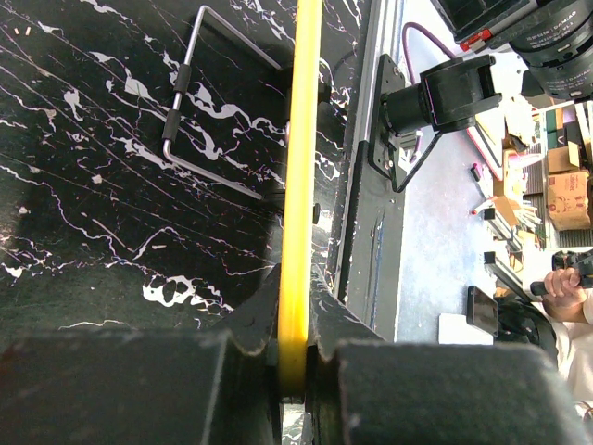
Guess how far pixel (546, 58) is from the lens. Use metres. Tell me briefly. The range from the camera to pixel (546, 58) is 0.273 metres.
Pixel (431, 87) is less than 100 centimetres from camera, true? yes
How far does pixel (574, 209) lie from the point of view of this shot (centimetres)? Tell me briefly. Pixel (574, 209) sits 316.9 centimetres from the camera.
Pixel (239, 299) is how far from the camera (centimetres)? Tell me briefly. Measured from the camera, pixel (239, 299) is 32.8 centimetres away.
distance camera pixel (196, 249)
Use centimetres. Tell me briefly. The camera is separated from pixel (196, 249) by 30.2 centimetres.
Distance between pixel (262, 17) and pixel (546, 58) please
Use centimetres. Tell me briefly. Going straight from pixel (262, 17) to pixel (546, 58) covers 27.3 centimetres.
